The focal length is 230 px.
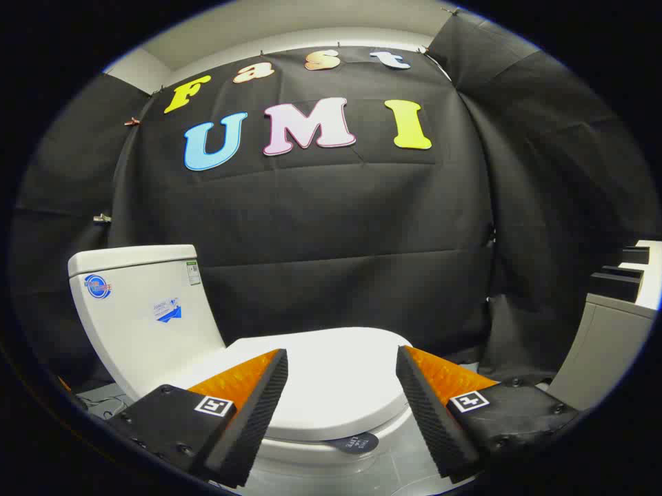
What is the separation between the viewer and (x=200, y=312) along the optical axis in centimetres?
47.9

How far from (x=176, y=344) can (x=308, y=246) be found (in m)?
0.560

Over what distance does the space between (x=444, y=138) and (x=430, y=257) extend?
0.595 metres

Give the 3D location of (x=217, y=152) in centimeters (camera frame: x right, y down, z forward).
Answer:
(-49.2, -47.5, 80.7)

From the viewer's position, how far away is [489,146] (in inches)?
27.81

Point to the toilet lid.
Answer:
(336, 386)

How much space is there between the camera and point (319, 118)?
79.3 centimetres

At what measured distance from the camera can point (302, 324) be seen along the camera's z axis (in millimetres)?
789

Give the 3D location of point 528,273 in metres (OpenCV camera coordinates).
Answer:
(0.747, 0.099, 0.610)

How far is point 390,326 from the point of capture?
0.786 metres

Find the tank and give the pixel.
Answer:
(136,310)

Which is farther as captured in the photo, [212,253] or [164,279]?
[212,253]

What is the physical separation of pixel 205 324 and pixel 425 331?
776 millimetres

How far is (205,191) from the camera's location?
80.1 centimetres

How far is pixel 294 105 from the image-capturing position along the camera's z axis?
79.9 cm

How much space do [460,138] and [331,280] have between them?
88.7 cm

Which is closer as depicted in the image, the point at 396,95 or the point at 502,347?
the point at 502,347

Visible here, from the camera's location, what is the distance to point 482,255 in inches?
30.76

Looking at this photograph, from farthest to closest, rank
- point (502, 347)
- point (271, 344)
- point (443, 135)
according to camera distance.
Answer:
point (443, 135) > point (502, 347) > point (271, 344)
